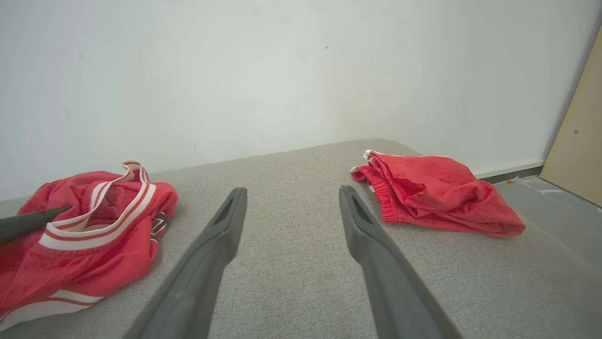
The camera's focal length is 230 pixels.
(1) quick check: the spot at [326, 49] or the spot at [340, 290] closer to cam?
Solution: The spot at [340, 290]
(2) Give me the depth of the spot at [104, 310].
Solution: About 208 millimetres
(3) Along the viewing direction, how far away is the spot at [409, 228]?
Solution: About 269 millimetres
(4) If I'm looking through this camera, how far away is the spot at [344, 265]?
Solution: About 234 millimetres
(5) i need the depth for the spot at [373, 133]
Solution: About 701 millimetres
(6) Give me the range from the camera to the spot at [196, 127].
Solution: About 611 millimetres
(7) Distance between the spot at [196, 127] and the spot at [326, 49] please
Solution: About 395 millimetres
